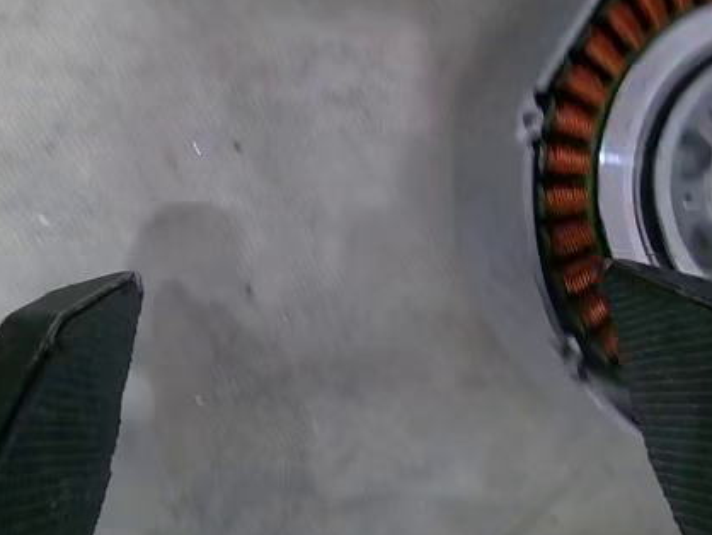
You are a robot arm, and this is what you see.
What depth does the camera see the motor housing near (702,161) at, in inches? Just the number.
4.8
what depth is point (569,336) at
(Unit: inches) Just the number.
4.8
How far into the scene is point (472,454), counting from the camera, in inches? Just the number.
5.2
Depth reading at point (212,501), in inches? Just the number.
4.7
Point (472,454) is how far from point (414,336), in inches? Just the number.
1.0
